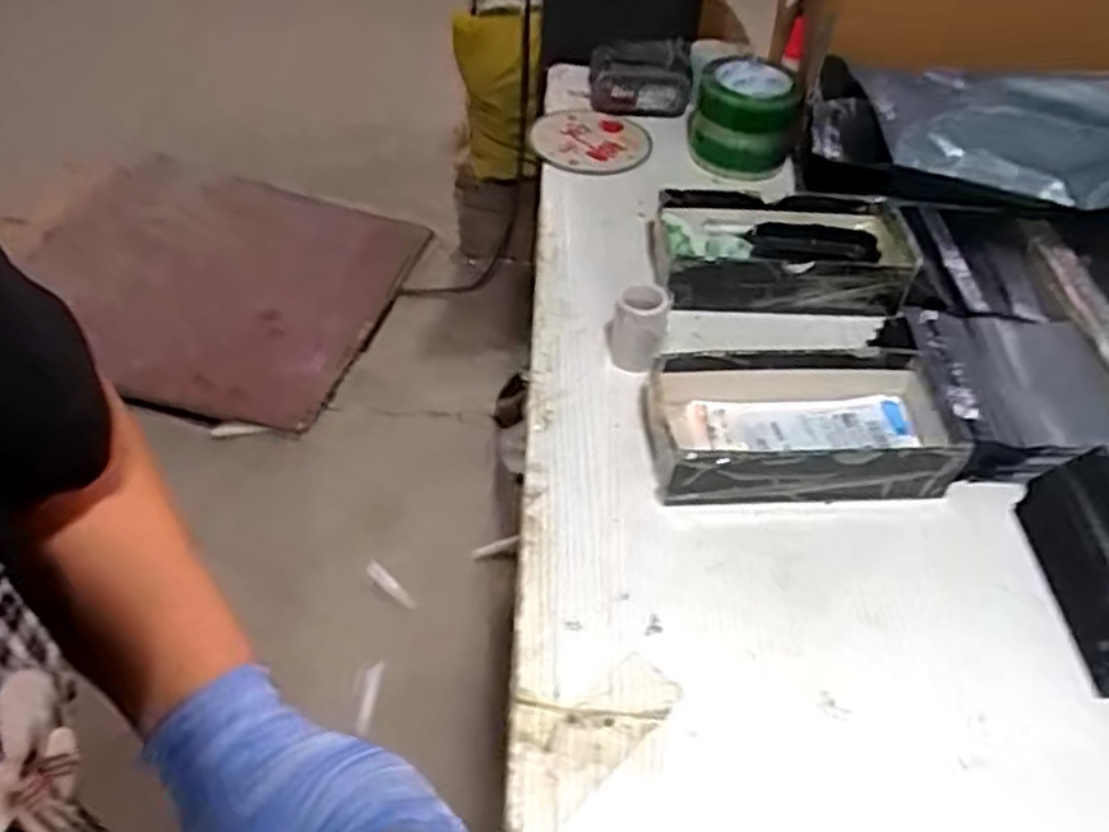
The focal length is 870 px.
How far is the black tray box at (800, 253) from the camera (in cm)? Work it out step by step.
Edge pixels: (649, 247), (919, 256)
Actual span ≈ 24.6 cm
Apparent span = √((919 - 649)² + (256 - 247)²) = 270 px
Distance = focal length × actual span / apparent span = 870 × 24.6 / 270 = 79.3 cm
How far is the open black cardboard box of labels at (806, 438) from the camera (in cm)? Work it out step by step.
Edge pixels: (645, 436), (965, 428)
Actual span ≈ 23.8 cm
Apparent span = √((965 - 645)² + (436 - 428)²) = 320 px
Distance = focal length × actual span / apparent span = 870 × 23.8 / 320 = 64.7 cm
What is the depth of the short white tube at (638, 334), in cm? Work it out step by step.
Edge pixels: (654, 284), (622, 370)
Actual span ≈ 7.4 cm
Apparent span = √((654 - 622)² + (370 - 284)²) = 92 px
Distance = focal length × actual span / apparent span = 870 × 7.4 / 92 = 70.0 cm
